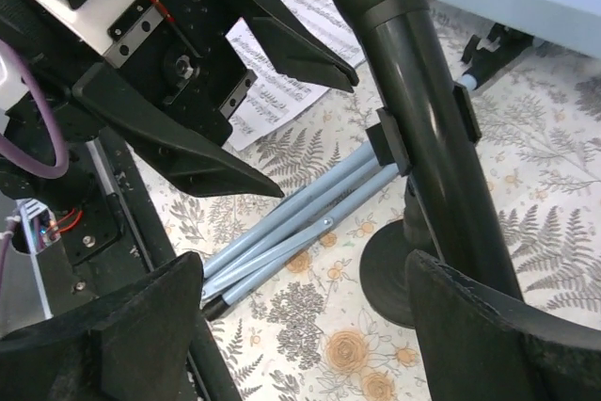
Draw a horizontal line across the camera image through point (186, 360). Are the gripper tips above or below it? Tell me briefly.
The gripper tips appear above point (186, 360) in the camera image.
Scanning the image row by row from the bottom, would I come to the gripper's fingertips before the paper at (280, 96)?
Yes.
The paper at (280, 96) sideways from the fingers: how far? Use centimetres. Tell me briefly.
From here, 3.3 centimeters to the left.
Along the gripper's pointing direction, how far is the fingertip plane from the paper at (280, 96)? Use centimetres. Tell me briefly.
That'd be 37.3 centimeters.
